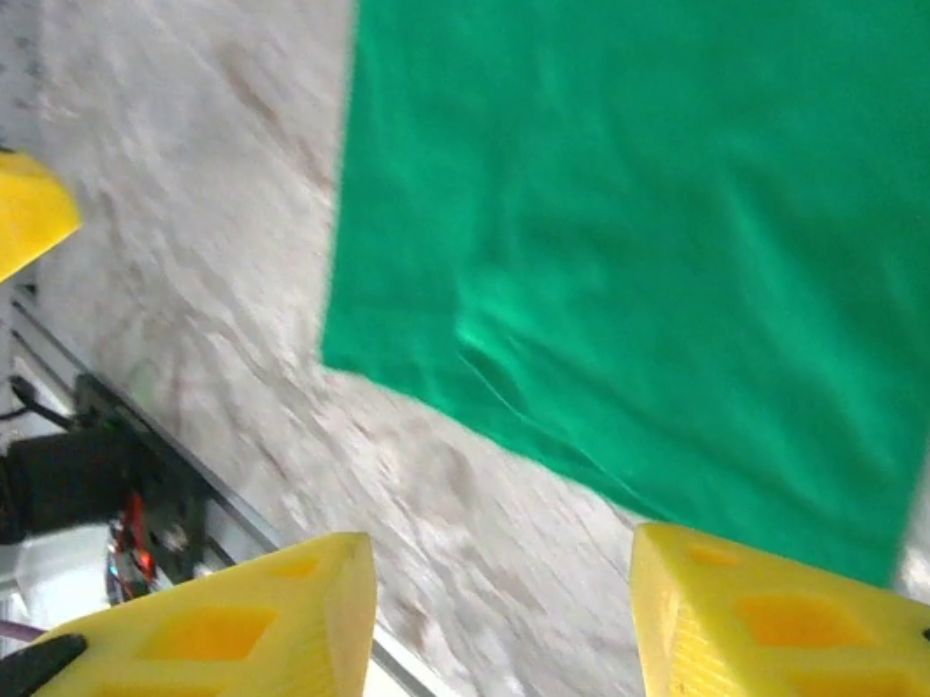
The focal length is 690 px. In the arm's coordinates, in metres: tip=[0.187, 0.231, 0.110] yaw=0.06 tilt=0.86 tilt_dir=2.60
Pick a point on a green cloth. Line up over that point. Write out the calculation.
Green cloth: at (678, 141)
Spot straight below the gripper: (762, 452)
Offset right in the picture ≈ -0.021 m
Offset up in the picture ≈ 0.074 m
Picture right, in the arm's axes = (cos(yaw), sin(yaw)) = (cos(0.06), sin(0.06)) = (0.998, 0.060)
Picture up, in the arm's axes = (-sin(yaw), cos(yaw)) = (-0.060, 0.998)
Move = offset right × picture right + offset up × picture up = -0.021 × (0.998, 0.060) + 0.074 × (-0.060, 0.998) = (-0.025, 0.073) m
Goal = tip + move = (0.187, 0.231) + (-0.025, 0.073) = (0.162, 0.304) m
Distance to move = √((-0.025)² + 0.073²) = 0.077 m
Lined up to begin with (within 0.02 m)? 0.077 ≥ 0.02, so no
